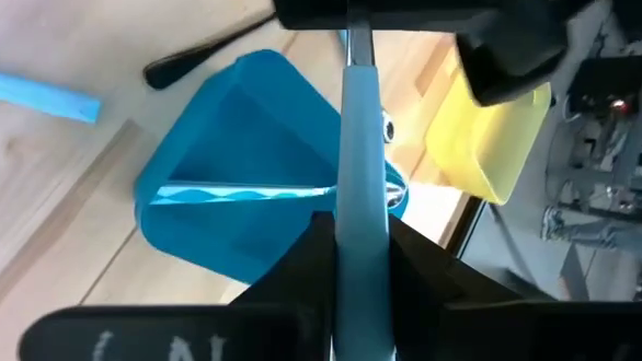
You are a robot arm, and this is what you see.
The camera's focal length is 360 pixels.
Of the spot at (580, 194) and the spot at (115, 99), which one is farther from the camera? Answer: The spot at (580, 194)
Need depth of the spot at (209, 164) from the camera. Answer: 25.6 centimetres
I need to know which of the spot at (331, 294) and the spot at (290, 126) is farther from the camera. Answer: The spot at (290, 126)
